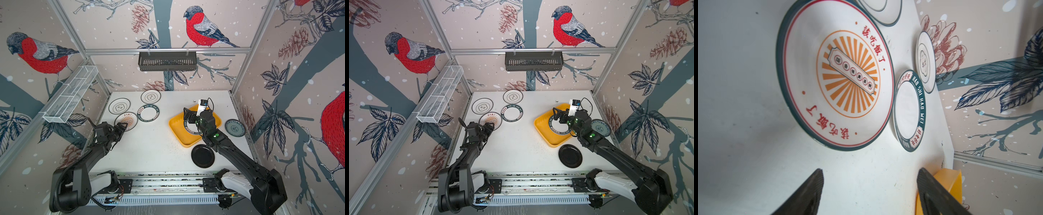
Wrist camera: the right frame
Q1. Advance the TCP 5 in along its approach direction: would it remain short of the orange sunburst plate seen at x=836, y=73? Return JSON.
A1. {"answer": false}

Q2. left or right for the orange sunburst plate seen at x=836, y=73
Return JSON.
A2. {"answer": "left"}

